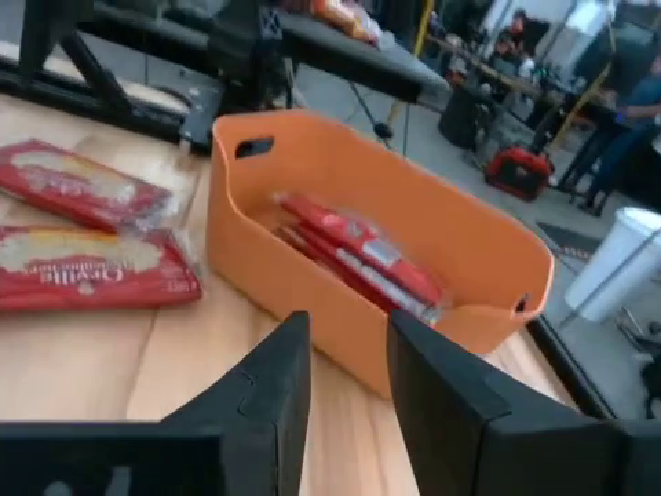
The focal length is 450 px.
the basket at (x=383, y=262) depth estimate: 37.7 cm
